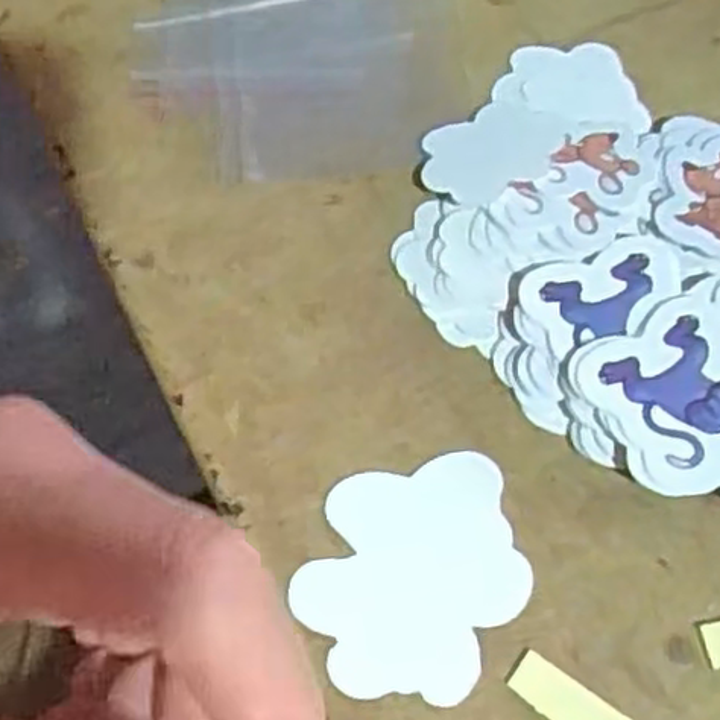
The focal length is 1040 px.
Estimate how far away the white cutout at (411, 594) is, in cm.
25.1
